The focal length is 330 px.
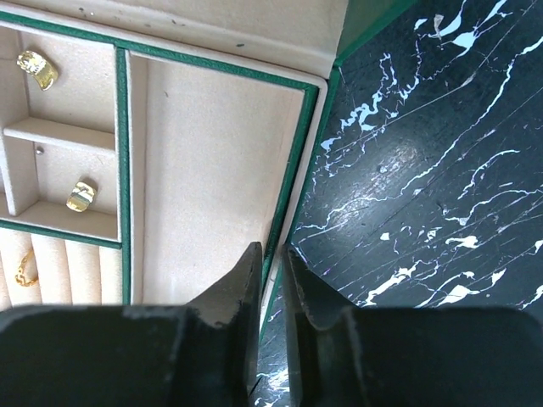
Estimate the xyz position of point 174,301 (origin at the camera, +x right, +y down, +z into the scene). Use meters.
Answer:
(-0.058, 0.055, 0.193)

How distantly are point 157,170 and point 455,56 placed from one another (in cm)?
15.3

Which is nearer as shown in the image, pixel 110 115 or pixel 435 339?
pixel 435 339

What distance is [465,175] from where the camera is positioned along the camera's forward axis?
0.638 feet

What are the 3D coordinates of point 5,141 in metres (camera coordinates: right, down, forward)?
(-0.107, -0.026, 0.131)

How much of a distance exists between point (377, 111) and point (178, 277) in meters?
0.141

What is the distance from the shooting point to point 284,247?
0.145 metres

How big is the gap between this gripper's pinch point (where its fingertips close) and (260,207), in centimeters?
2.3

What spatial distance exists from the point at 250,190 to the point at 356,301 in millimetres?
143

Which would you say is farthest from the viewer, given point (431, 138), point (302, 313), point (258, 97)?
point (431, 138)

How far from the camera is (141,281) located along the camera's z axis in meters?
0.177

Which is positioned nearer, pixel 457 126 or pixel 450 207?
pixel 457 126

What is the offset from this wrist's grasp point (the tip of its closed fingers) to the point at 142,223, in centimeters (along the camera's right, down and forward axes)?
(-6.2, -1.2, 0.9)

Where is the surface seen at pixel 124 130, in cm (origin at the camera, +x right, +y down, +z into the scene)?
(-5.7, -2.9, 12.5)

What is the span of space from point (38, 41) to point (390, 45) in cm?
15.0

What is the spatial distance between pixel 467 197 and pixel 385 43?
106 mm

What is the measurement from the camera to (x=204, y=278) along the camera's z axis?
18.5 cm

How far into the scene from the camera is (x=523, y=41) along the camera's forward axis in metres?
0.157

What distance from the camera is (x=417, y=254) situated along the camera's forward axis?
8.88 inches

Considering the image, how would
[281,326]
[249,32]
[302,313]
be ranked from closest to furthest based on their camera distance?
[302,313]
[249,32]
[281,326]

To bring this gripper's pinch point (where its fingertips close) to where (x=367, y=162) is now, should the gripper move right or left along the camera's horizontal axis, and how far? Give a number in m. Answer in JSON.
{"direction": "right", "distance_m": 0.055}

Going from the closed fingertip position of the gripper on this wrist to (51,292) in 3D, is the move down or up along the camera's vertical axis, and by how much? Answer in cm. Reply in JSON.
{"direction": "down", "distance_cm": 2.5}

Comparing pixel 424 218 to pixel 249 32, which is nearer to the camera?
pixel 249 32

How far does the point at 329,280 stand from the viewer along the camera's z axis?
9.43 inches

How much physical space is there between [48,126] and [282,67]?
0.329ft

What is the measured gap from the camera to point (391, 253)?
0.741 ft

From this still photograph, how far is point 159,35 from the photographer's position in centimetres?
10.8
